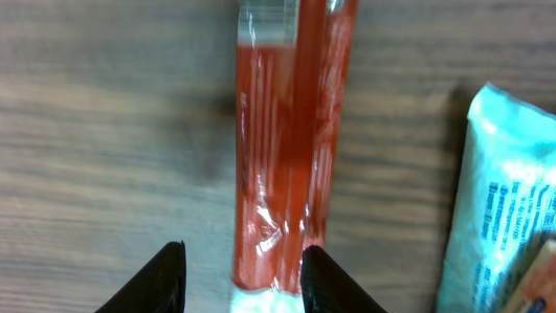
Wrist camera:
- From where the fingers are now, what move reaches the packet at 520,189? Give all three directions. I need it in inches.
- Right: 2.7 in, up: 1.0 in, back: 0.0 in.
